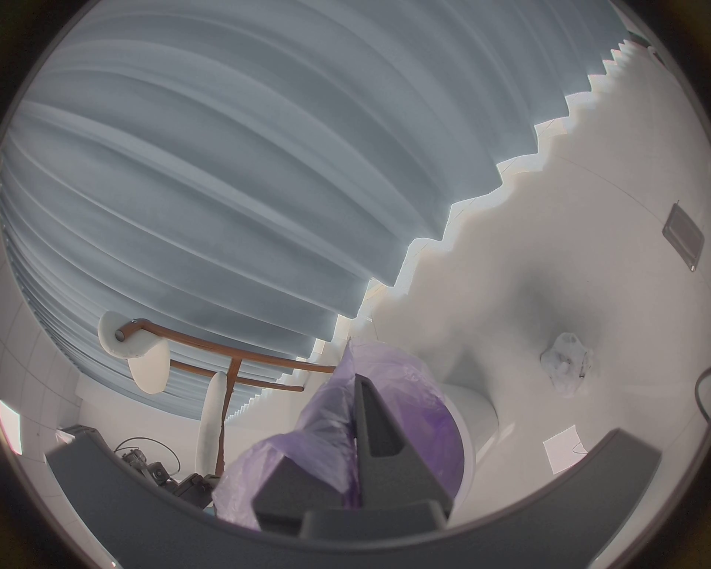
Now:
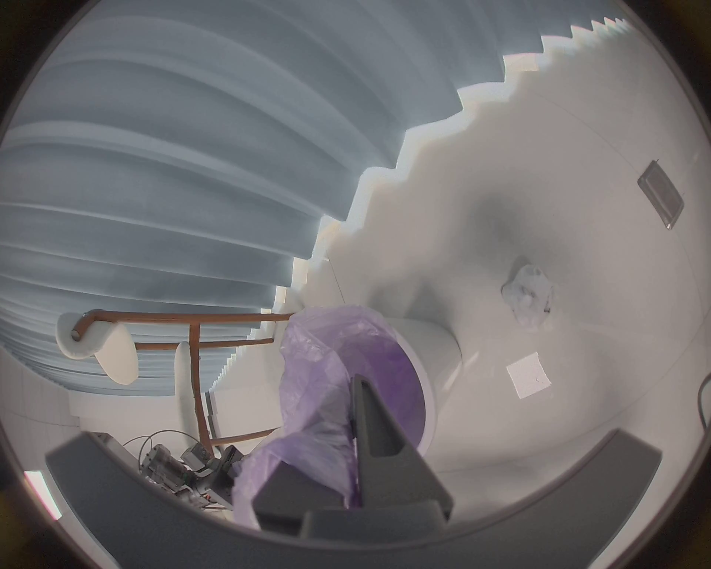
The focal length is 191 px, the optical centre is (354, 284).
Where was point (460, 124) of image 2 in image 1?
[501, 197]
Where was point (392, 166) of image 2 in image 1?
[439, 237]
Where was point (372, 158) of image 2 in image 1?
[420, 229]
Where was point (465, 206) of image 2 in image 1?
[506, 277]
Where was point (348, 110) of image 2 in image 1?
[403, 188]
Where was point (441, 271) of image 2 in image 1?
[482, 340]
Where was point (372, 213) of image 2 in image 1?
[417, 280]
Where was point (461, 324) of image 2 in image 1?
[499, 393]
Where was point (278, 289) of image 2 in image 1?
[317, 341]
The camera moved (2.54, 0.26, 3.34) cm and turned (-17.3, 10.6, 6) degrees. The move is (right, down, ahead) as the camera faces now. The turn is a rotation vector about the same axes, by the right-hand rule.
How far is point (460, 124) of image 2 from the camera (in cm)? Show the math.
Match in image 1: (501, 197)
Lens distortion: too large to triangulate
Depth: about 34.8 cm
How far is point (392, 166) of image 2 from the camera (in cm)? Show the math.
Match in image 1: (439, 237)
Lens distortion: too large to triangulate
Depth: about 45.1 cm
